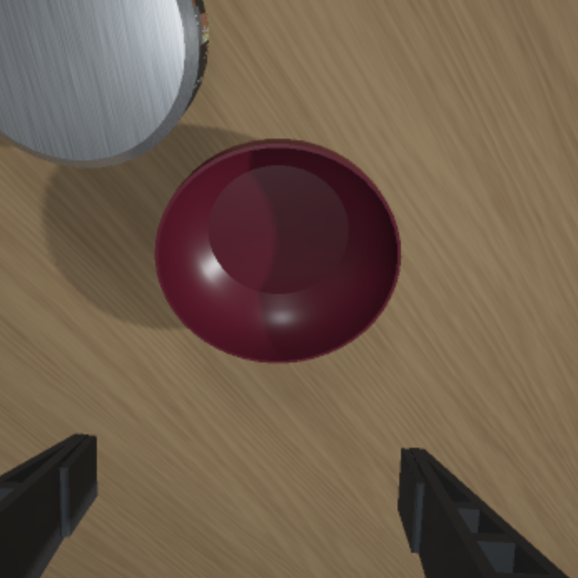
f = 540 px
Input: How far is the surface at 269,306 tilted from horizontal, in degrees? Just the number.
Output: 40
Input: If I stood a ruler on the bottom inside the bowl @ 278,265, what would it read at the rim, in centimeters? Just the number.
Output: 3.0
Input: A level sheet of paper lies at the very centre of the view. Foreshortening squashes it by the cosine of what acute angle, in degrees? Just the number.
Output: 30
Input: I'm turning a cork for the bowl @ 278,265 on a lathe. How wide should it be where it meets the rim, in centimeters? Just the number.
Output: 9.3
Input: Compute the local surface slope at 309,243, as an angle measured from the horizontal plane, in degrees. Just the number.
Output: 0
